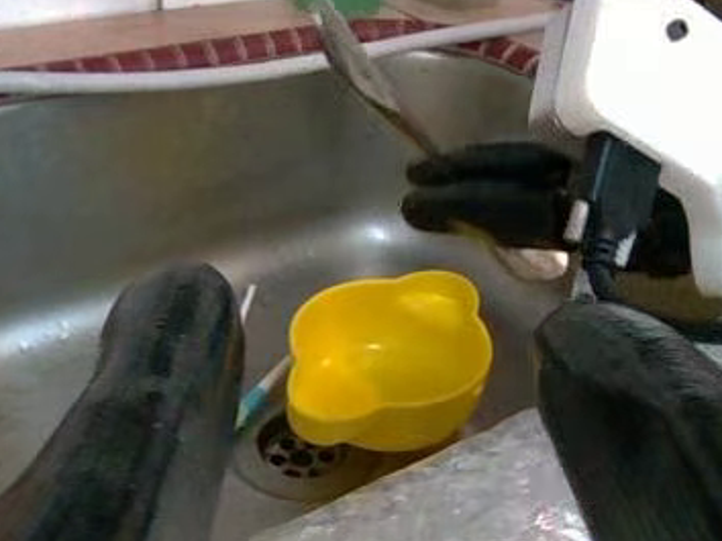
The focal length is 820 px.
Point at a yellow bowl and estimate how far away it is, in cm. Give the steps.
Location: (384, 354)
Edge pixels: (288, 362), (492, 362)
Size in the image = 492 - 288 = 204 px
Actual size: about 10.5 cm
Depth = focal length * actual size / size in the image = 820 * 10.5 / 204 = 42.2 cm
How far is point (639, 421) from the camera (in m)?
0.077
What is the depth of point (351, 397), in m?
0.424
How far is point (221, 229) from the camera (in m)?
0.505
